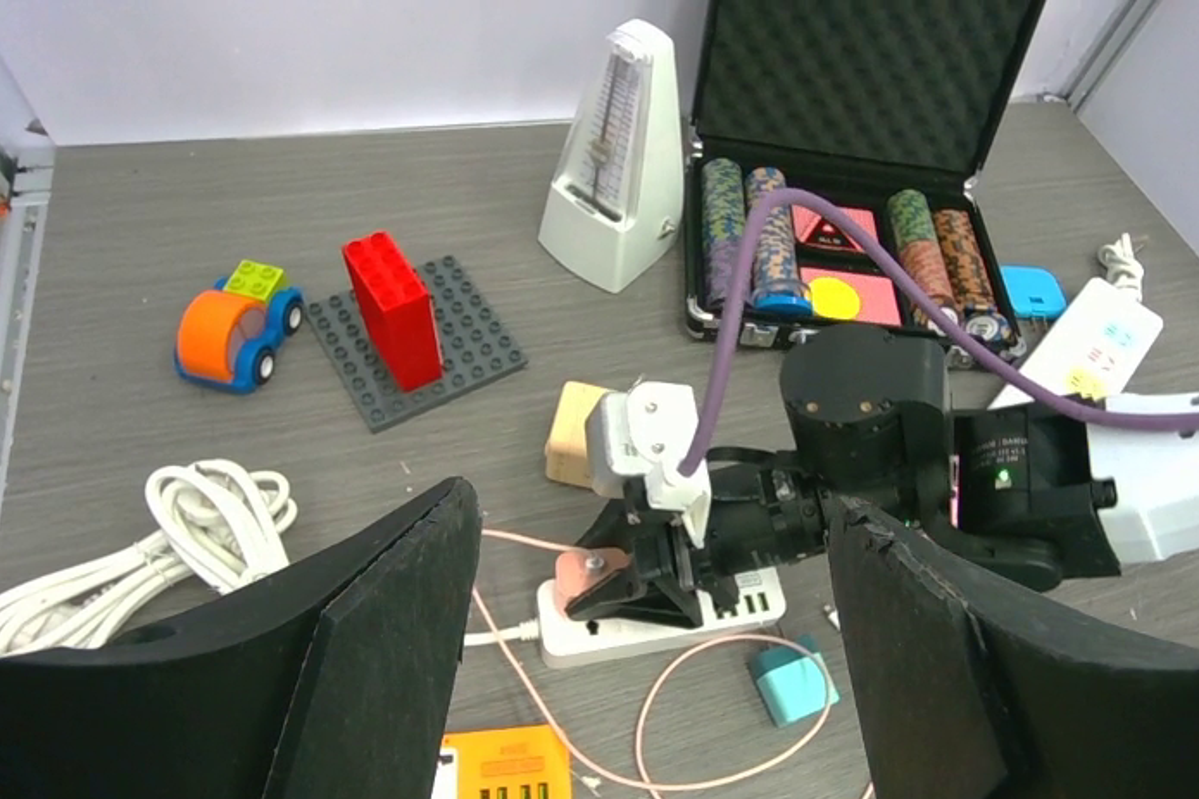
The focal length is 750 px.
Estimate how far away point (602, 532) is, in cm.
42.8
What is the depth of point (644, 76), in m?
0.521
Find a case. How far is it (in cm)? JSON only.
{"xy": [849, 87], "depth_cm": 70.6}
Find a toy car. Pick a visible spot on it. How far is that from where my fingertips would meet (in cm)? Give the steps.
Where the fingertips would meet: pixel (653, 508), depth ≈ 14.9 cm
Toy car: pixel (245, 314), depth ≈ 52.1 cm
Forward = object depth - fingertip depth = 52.1 - 14.9 = 37.2 cm
Right of the fingertips ≈ -29.5 cm
Down from the fingertips ≈ -8.9 cm
Straight-line distance = √(forward² + right² + down²) = √(37.2² + (-29.5)² + (-8.9)²) = 48.3 cm
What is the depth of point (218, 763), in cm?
6.2
